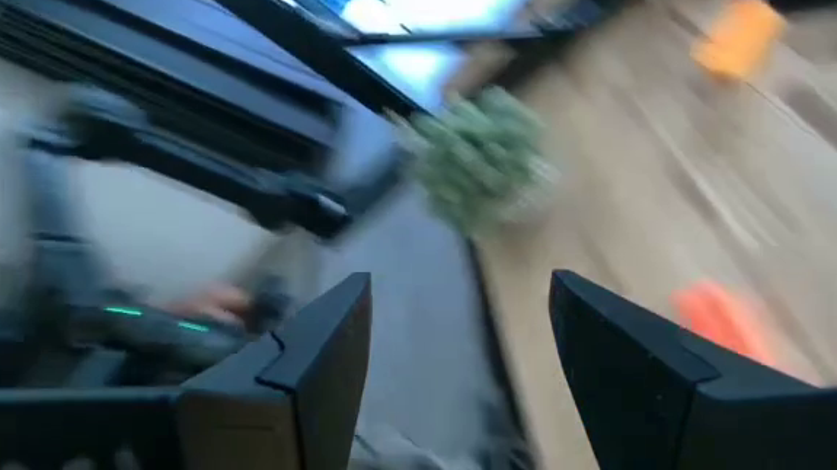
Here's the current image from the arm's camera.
How would you describe where the orange block near (734, 48) is, relative to the fingers, on all three gripper axes? (in centimetres) Positive means right and down and forward.

[+26.6, -4.3, +34.4]

